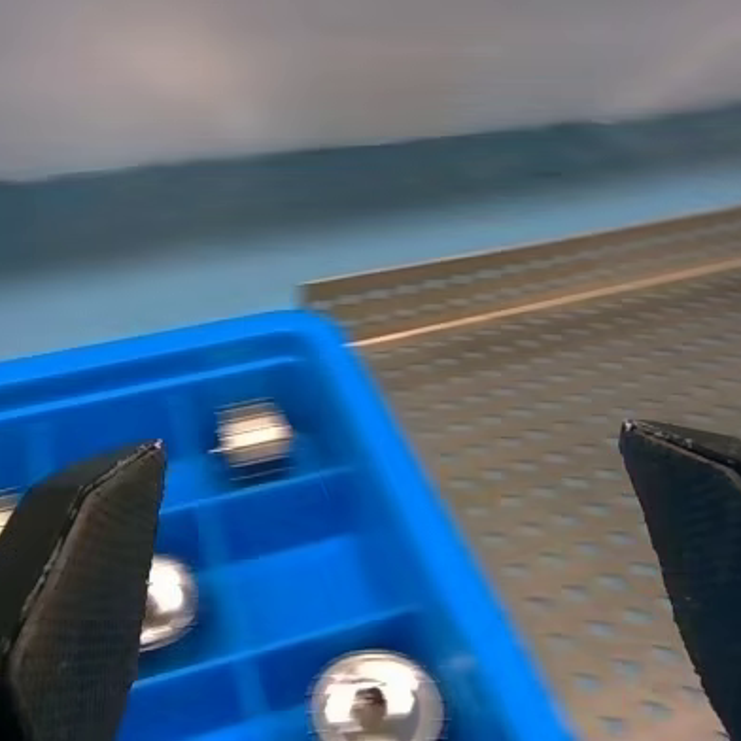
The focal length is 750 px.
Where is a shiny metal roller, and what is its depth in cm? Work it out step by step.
Location: (377, 706)
Edge pixels: (310, 713), (443, 713)
Apparent size = 443 - 310 = 133 px
Physical size: about 3.7 cm
Distance from the camera = focal length * physical size / apparent size = 750 * 3.7 / 133 = 20.9 cm
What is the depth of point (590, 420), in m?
0.33
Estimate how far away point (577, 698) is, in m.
0.23
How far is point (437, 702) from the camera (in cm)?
20.7
